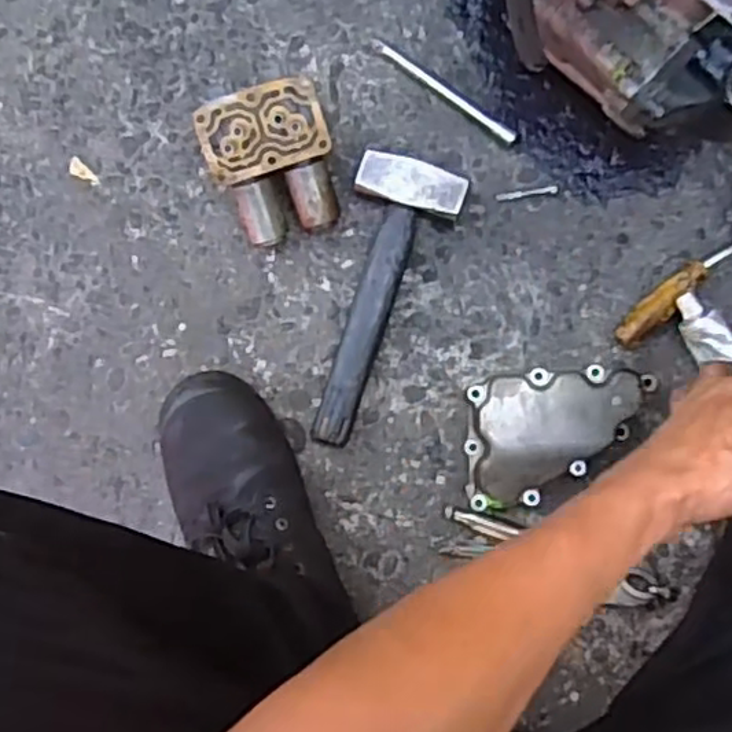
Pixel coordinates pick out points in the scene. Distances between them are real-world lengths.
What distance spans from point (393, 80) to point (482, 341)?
24.3cm

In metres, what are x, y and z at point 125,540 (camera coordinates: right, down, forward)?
(-0.127, 0.092, 0.435)

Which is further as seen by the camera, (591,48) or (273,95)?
(273,95)

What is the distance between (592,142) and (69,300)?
0.48 metres

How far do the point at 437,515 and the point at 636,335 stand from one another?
0.22 metres

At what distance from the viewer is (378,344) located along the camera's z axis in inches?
27.78

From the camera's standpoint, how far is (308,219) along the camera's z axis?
2.286 ft

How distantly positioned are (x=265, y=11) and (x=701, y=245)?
0.43 metres

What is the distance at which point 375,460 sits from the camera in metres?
0.72

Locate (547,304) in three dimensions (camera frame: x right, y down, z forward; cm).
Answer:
(15.3, -5.3, 72.0)

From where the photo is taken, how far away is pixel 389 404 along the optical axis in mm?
723

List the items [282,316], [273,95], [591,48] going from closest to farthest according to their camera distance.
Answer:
[591,48], [273,95], [282,316]

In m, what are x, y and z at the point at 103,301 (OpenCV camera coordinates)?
(-0.235, -0.058, 0.738)

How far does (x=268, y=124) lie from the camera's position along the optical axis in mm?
668

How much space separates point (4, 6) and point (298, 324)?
40.8 centimetres

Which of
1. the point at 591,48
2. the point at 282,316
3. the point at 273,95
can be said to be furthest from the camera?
the point at 282,316

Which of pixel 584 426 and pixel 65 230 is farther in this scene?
pixel 65 230

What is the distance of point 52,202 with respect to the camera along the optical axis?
743 millimetres

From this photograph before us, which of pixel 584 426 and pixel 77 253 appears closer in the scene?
pixel 584 426

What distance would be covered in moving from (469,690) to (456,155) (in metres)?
0.51

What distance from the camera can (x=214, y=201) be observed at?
29.04 inches

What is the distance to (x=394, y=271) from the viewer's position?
70.1 cm

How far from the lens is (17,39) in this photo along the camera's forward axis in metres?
0.76
